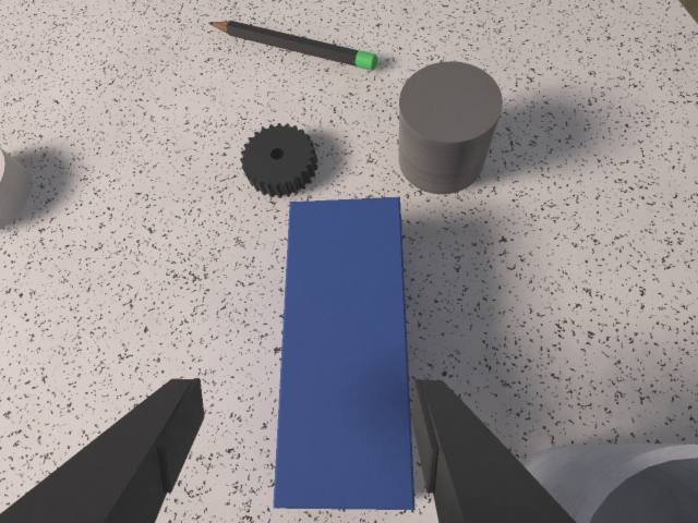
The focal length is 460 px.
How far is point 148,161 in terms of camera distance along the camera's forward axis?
0.254 metres

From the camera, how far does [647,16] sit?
0.260 meters

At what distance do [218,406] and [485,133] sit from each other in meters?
0.165

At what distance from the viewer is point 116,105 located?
0.272m

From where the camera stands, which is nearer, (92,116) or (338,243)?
(338,243)

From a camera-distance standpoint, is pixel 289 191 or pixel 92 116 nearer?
pixel 289 191

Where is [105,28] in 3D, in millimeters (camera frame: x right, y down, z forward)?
(-158, -151, 297)

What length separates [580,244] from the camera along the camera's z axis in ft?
0.700

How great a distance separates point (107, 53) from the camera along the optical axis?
0.947 feet

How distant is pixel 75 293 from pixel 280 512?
0.476 ft

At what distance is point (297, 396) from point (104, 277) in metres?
0.129

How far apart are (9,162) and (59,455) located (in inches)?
6.06

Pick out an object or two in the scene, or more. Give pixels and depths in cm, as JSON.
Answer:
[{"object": "pencil", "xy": [299, 44], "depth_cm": 26.6}, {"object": "box", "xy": [345, 361], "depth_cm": 16.8}, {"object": "gear", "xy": [271, 165], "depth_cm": 23.2}, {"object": "cylinder", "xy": [446, 125], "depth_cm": 19.3}]

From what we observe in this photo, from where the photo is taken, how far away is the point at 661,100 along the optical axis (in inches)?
9.38

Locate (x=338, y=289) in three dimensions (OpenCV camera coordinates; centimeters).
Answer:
(-0.4, 1.1, 17.9)

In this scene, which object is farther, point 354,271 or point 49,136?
point 49,136

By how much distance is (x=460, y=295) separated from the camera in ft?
0.687

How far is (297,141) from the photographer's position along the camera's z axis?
0.236 metres
